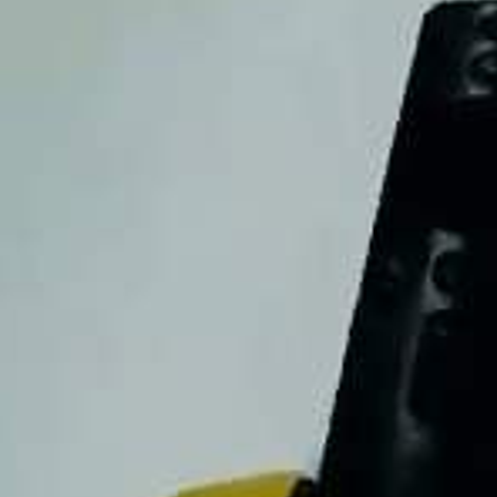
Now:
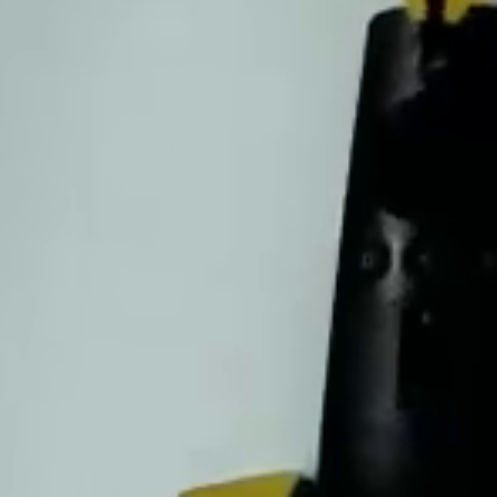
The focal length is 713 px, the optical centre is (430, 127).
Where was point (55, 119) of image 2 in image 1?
out of view
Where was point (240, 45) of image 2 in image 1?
out of view
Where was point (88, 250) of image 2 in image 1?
out of view
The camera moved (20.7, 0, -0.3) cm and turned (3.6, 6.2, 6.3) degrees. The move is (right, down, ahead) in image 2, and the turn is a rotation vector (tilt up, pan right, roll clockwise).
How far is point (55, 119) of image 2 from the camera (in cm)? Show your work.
In image 1: out of view, so can't triangulate
Depth ≈ 17.4 cm
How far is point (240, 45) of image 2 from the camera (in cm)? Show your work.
In image 1: out of view, so can't triangulate
Depth ≈ 18.6 cm
